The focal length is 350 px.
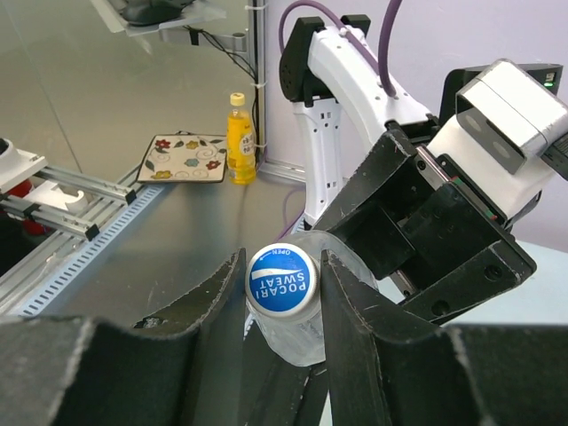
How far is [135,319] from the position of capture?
0.597 metres

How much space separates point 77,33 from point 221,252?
1162 millimetres

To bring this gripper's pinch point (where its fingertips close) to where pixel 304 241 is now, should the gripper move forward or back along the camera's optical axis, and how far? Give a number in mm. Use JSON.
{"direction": "forward", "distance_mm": 34}

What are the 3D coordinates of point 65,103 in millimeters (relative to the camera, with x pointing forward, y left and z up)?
(1256, 815, 409)

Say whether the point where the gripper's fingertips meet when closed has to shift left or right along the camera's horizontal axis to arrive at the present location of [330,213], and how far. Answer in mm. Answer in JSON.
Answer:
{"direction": "right", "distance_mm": 29}

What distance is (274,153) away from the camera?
914 mm

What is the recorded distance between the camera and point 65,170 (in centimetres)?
85.1

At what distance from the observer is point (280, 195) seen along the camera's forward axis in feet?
2.784

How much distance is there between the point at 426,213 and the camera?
0.200 metres

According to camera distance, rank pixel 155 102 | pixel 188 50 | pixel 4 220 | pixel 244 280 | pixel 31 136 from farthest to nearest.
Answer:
pixel 31 136 > pixel 155 102 > pixel 188 50 > pixel 4 220 > pixel 244 280

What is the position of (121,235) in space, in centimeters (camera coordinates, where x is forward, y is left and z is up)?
(73.5, 35.5, -4.4)

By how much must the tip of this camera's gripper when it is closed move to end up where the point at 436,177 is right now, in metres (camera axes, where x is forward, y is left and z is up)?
(0.042, -0.083, 0.037)

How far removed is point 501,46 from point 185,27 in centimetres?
61.7

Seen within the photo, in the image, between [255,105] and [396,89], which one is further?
[255,105]

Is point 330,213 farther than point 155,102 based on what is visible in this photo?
No

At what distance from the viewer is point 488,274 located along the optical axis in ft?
0.560

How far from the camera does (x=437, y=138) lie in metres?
0.196

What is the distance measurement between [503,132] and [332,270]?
94 mm

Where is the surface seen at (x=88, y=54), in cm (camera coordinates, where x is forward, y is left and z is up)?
(128.4, 74.7, 60.1)

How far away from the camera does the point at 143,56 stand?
3.544 ft

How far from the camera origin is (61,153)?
1099 millimetres

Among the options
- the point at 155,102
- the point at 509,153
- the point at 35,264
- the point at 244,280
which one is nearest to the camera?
the point at 244,280

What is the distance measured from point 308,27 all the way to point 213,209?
490 mm

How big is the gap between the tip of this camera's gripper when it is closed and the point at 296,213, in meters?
0.655

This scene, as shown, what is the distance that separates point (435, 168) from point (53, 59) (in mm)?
1641

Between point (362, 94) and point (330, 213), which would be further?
point (362, 94)

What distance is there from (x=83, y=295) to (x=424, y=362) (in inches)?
28.34
